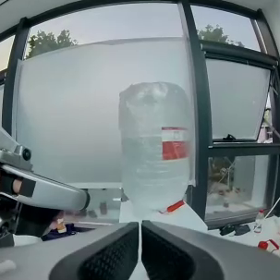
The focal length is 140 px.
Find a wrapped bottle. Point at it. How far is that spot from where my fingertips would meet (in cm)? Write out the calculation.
Where the fingertips would meet: pixel (130, 218), depth ≈ 10.7 cm
Wrapped bottle: pixel (157, 132), depth ≈ 41.0 cm
Forward = object depth − fingertip depth = 41.0 − 10.7 = 30.3 cm
Right of the fingertips ≈ 6.2 cm
Down from the fingertips ≈ -11.1 cm
Distance = √(forward² + right² + down²) = √(30.3² + 6.2² + (-11.1)²) = 32.9 cm
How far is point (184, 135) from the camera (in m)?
0.438
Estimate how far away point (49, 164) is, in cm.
106.7
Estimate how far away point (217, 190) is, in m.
1.179
